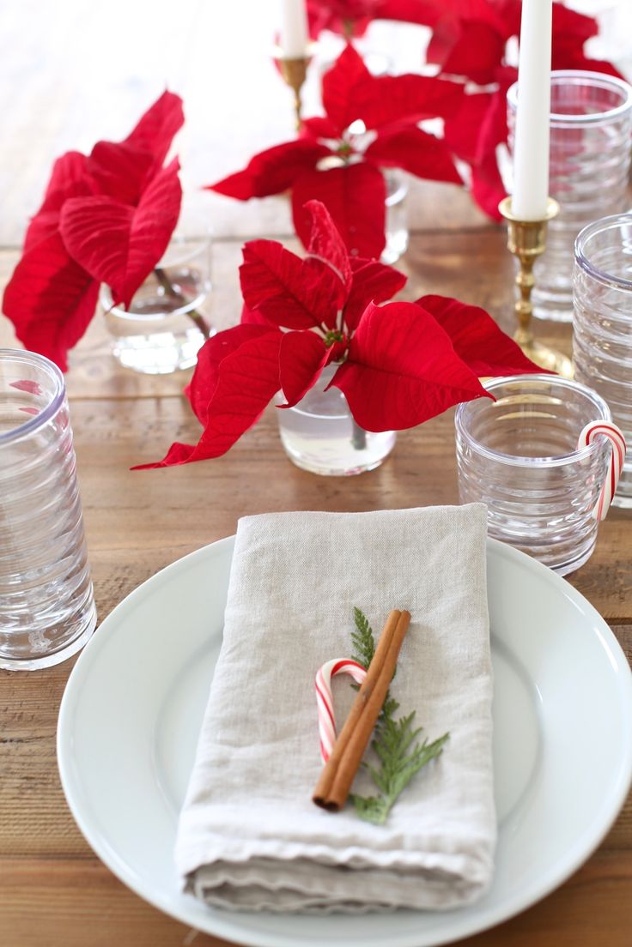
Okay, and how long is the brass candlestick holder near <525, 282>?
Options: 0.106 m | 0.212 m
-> 0.106 m
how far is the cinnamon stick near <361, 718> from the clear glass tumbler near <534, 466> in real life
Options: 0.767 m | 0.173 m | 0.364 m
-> 0.173 m
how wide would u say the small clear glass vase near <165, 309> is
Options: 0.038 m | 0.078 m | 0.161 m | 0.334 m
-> 0.078 m
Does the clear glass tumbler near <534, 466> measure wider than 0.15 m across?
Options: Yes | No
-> No
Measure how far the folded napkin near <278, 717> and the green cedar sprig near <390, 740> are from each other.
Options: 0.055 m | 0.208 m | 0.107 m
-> 0.055 m
